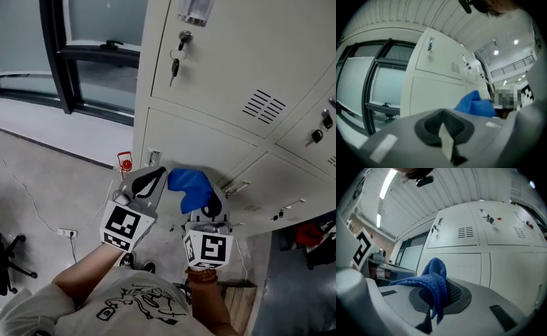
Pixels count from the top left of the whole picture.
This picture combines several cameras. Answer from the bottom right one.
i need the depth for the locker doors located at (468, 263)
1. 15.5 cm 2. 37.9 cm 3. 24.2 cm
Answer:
1
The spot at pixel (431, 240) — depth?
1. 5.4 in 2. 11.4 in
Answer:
2
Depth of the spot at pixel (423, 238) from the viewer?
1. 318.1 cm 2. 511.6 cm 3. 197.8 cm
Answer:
3
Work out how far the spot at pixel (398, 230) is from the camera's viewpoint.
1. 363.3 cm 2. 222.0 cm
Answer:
2
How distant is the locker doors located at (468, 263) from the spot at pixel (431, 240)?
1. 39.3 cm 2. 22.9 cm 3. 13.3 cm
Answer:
2
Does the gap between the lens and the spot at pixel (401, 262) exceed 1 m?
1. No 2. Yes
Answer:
2
